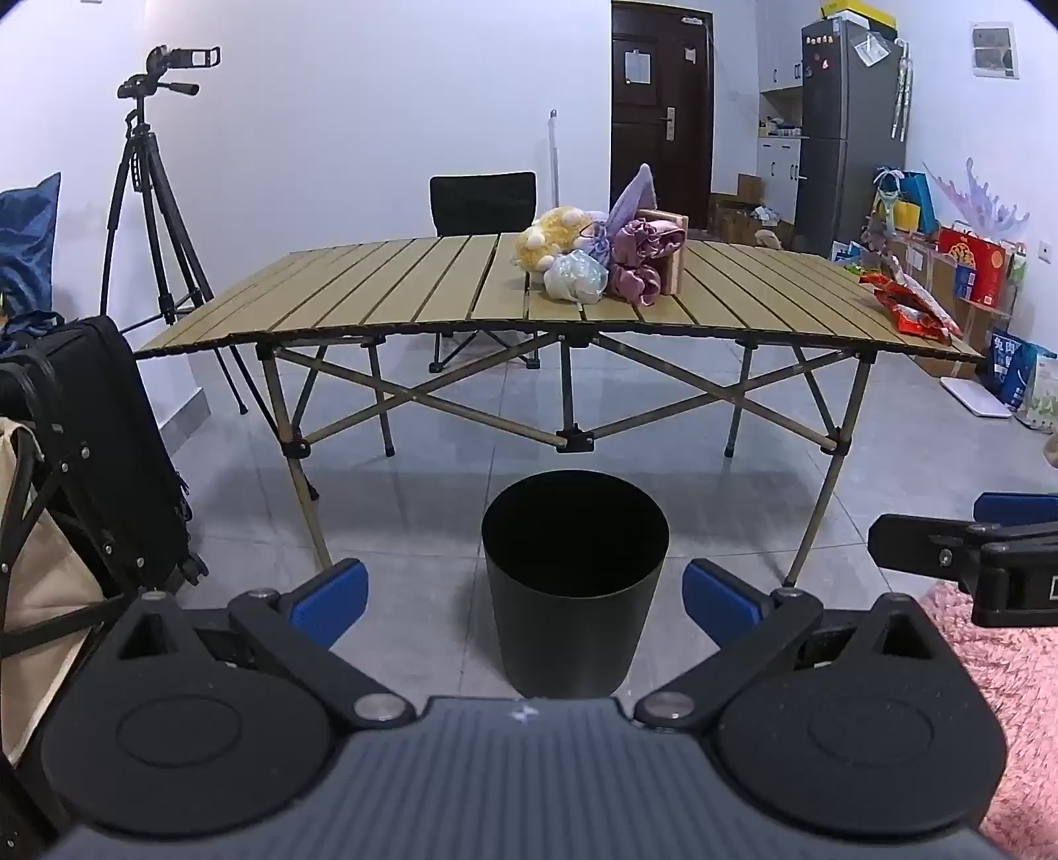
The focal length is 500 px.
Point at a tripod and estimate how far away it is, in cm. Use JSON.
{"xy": [168, 200], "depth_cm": 72.3}
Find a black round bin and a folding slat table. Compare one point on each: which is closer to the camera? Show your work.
Black round bin: at (574, 583), depth ≈ 73.4 cm
Folding slat table: at (397, 292), depth ≈ 60.4 cm
Depths: 60.4 < 73.4
Closer: folding slat table
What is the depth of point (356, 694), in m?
0.061
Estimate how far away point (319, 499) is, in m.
1.033
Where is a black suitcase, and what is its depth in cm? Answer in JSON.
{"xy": [112, 449], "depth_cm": 57.9}
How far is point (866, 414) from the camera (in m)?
1.305
